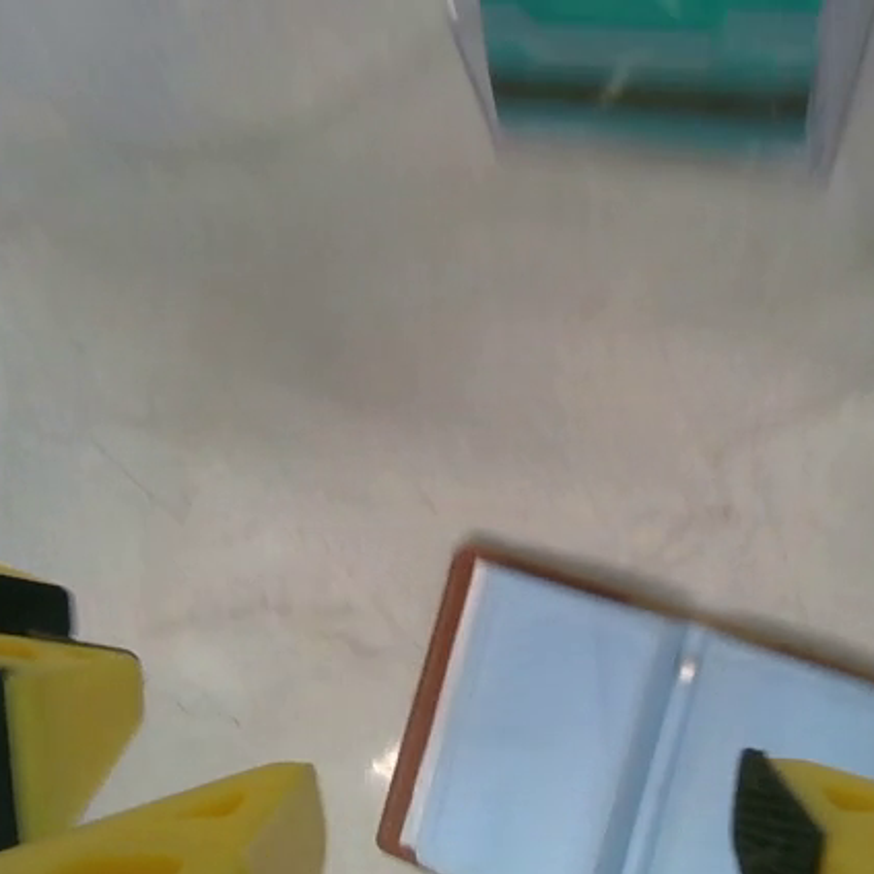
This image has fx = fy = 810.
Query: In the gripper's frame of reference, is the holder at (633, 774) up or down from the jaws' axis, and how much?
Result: It's 9.8 cm down.
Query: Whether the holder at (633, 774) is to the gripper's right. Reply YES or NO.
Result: YES
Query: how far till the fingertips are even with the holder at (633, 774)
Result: I'd say 10.2 cm.
